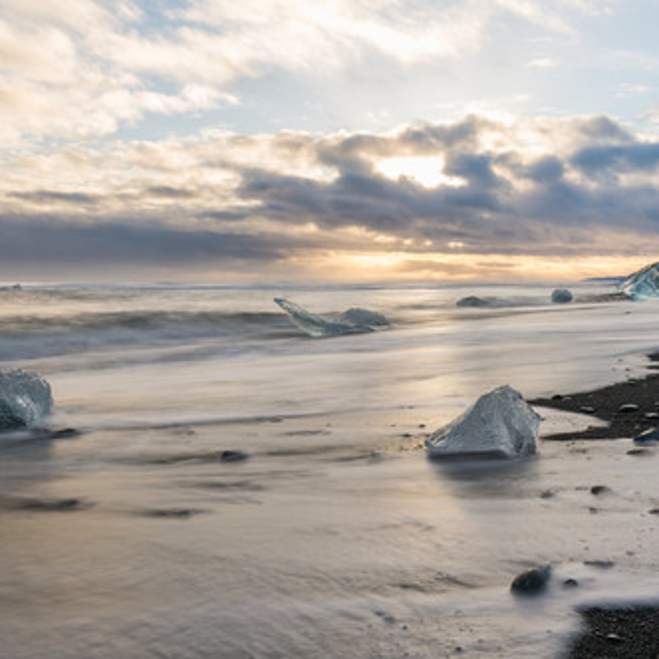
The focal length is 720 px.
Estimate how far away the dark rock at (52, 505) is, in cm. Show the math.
Endpoints: (18, 506), (87, 504)
Actual size ≈ 31.0 cm
Size in pixels = √((87 - 18)² + (506 - 504)²) = 69 px
Depth = focal length · actual size / size in pixels = 720 · 31.0 / 69 = 323.5 cm
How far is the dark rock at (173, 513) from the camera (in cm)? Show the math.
Endpoints: (143, 513), (200, 513)
Actual size ≈ 23.3 cm
Size in pixels = 200 - 143 = 57 px
Depth = focal length · actual size / size in pixels = 720 · 23.3 / 57 = 294.3 cm
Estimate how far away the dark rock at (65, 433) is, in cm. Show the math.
Endpoints: (49, 435), (81, 431)
Actual size ≈ 22.3 cm
Size in pixels = √((81 - 49)² + (435 - 431)²) = 32 px
Depth = focal length · actual size / size in pixels = 720 · 22.3 / 32 = 501.8 cm
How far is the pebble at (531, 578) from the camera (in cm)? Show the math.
Endpoints: (509, 586), (551, 577)
Actual size ≈ 11.8 cm
Size in pixels = √((551 - 509)² + (586 - 577)²) = 43 px
Depth = focal length · actual size / size in pixels = 720 · 11.8 / 43 = 197.6 cm
